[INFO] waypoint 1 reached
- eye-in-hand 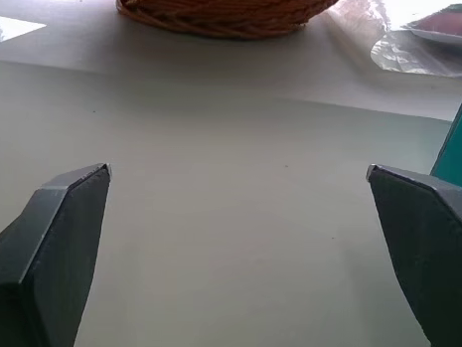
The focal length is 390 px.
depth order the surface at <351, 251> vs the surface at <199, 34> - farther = The surface at <199, 34>
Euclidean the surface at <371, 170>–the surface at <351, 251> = 0.033 m
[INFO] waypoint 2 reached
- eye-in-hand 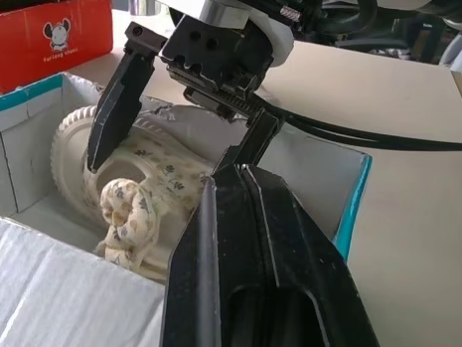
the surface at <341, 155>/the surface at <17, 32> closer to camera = The surface at <341, 155>
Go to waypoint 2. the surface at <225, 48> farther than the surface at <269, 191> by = 0.094 m
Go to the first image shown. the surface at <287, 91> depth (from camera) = 0.220 m
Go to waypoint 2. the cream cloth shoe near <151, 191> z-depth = 0.191 m
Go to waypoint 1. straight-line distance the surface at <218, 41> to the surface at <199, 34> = 0.013 m
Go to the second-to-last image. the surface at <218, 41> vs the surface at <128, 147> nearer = The surface at <128, 147>
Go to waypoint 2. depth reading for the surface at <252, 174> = 0.084 m
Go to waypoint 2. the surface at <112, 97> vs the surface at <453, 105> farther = The surface at <453, 105>
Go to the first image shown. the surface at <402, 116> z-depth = 0.212 m
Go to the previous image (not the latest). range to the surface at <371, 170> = 0.105 m
